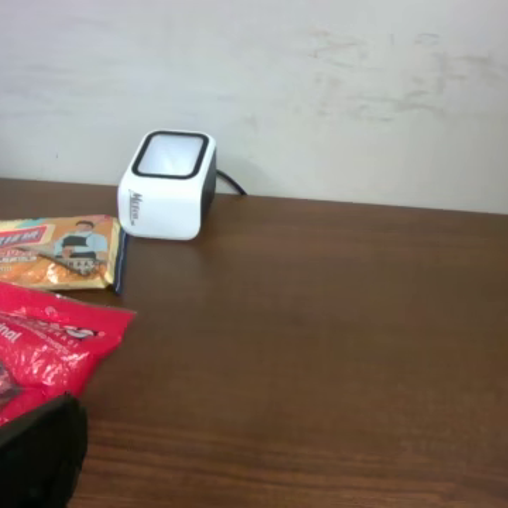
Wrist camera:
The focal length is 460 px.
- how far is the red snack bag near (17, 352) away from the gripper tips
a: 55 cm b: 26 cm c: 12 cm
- b
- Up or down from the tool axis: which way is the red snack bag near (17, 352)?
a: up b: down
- b
